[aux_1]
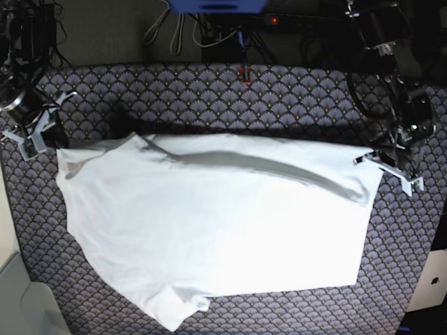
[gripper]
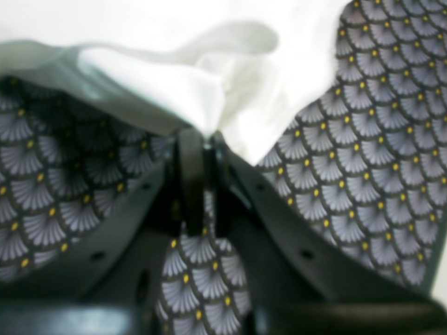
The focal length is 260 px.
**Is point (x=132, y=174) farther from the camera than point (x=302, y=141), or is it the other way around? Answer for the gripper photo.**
point (x=302, y=141)

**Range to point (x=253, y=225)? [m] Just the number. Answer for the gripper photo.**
0.076

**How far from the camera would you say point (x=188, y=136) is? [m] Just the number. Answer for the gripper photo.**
0.104

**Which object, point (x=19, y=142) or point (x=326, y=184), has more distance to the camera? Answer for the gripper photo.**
point (x=326, y=184)

